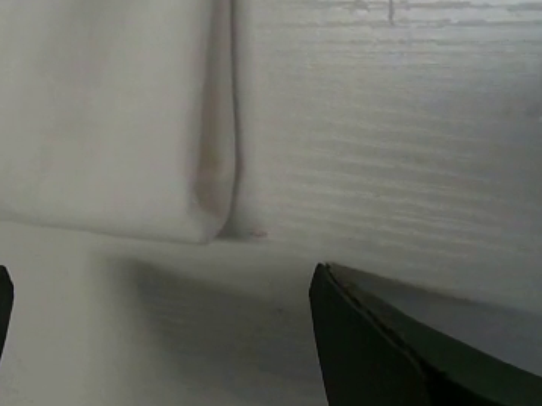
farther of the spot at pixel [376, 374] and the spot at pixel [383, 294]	the spot at pixel [383, 294]
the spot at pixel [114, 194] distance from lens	7 inches
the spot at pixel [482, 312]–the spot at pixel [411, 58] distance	2 inches
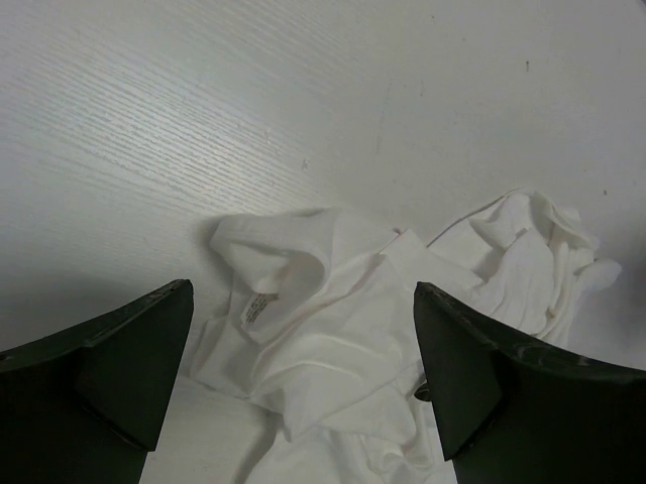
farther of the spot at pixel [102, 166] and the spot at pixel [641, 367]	the spot at pixel [641, 367]
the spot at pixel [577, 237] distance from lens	15 inches
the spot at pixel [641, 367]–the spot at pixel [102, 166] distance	28 inches
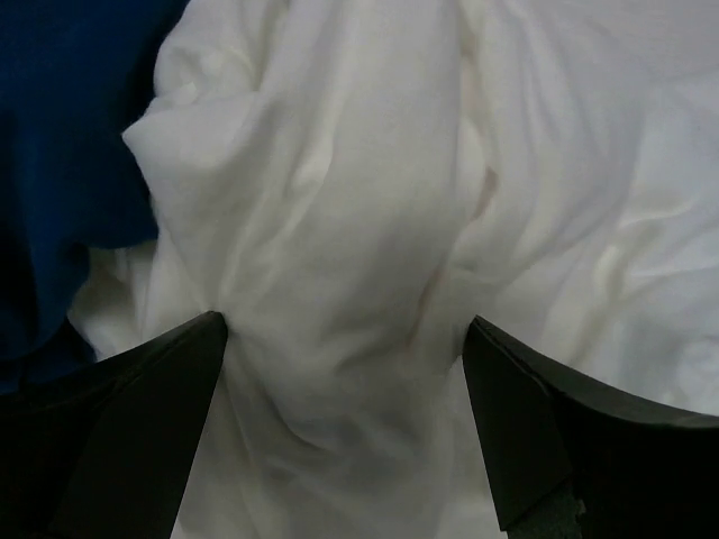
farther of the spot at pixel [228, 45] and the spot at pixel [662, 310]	the spot at pixel [662, 310]
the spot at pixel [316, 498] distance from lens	6 inches
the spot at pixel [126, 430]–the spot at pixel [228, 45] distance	5 inches
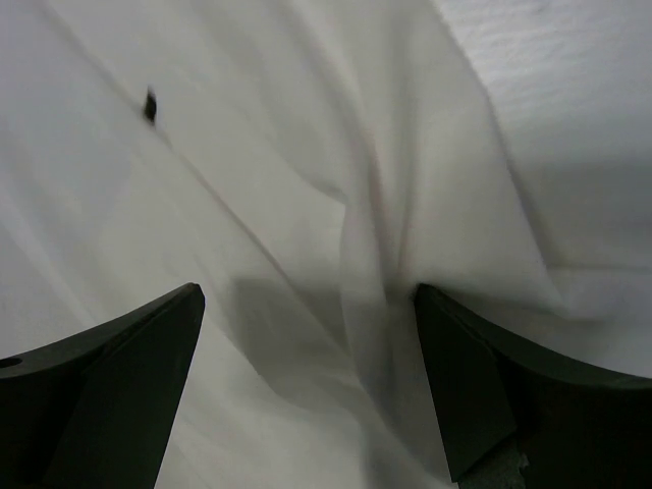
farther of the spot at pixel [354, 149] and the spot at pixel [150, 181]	the spot at pixel [150, 181]
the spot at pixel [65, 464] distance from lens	3 inches
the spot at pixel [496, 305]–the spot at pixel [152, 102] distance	6 inches
